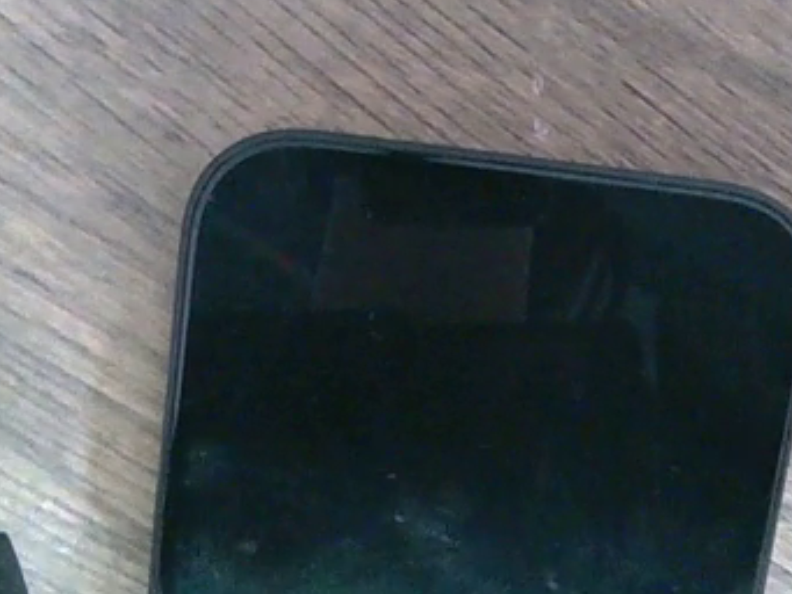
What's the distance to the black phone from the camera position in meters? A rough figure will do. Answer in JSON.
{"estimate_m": 0.10}

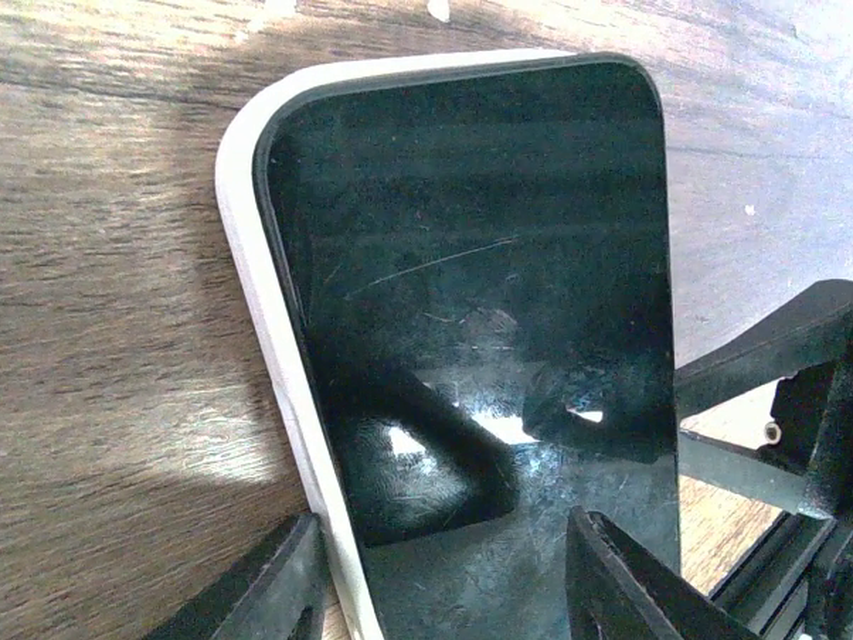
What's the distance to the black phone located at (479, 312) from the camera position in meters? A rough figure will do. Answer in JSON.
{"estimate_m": 0.09}

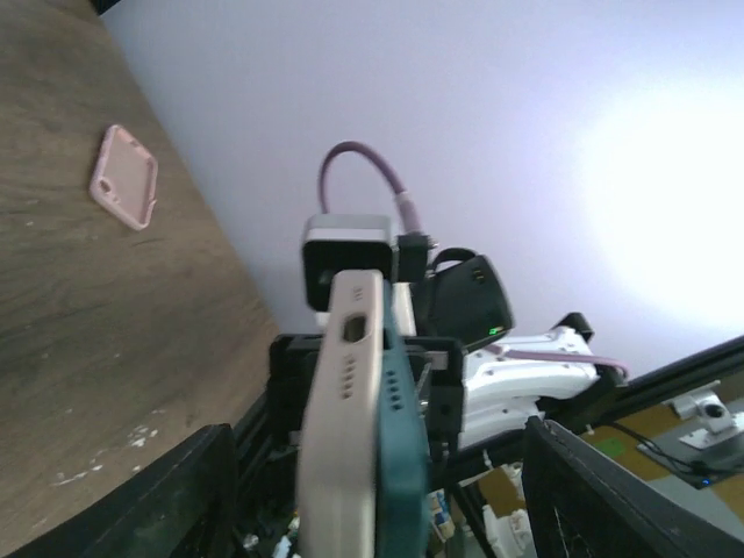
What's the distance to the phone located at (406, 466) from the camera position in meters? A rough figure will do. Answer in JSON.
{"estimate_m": 0.07}

